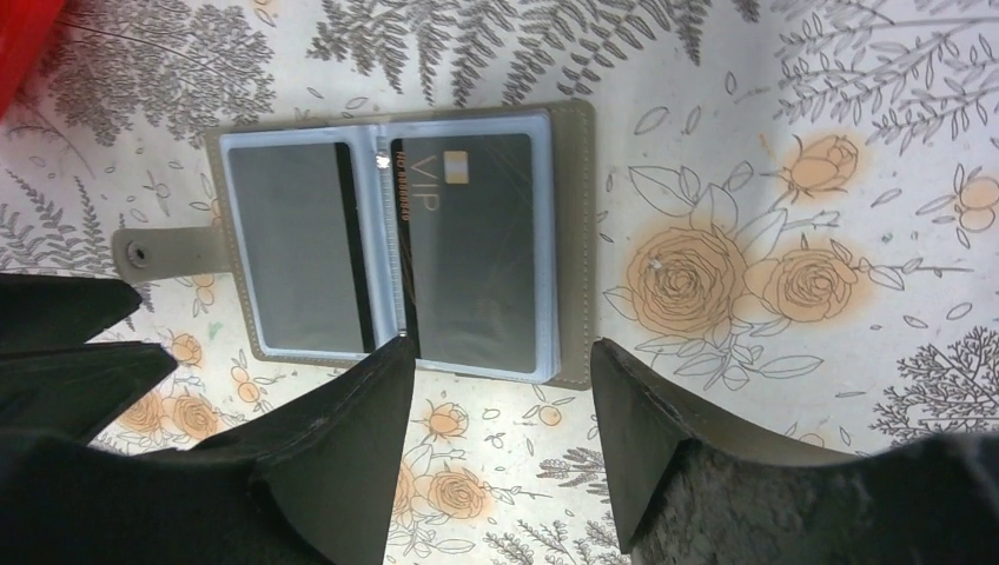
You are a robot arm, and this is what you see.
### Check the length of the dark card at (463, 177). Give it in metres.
about 0.08 m

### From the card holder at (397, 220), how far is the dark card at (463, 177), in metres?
about 0.03 m

